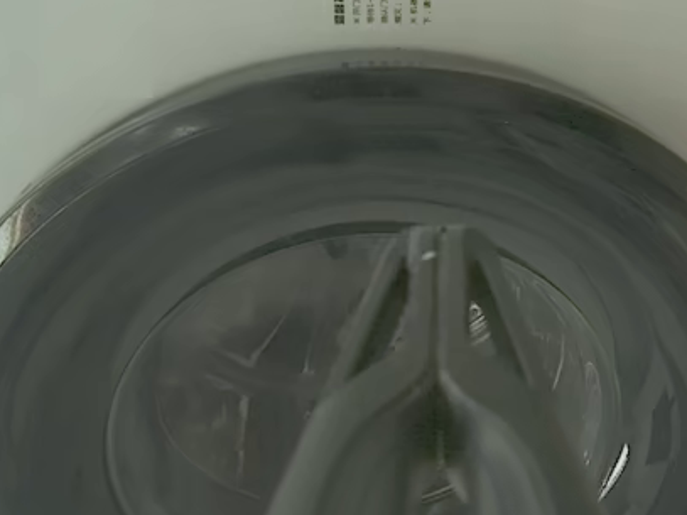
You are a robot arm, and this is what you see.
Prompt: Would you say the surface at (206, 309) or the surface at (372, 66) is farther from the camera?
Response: The surface at (206, 309).

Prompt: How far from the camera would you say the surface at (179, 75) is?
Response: 42.3 cm.

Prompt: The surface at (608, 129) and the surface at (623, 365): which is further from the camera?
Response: The surface at (623, 365).

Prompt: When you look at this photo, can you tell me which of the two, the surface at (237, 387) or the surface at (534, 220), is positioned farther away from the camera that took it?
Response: The surface at (237, 387).

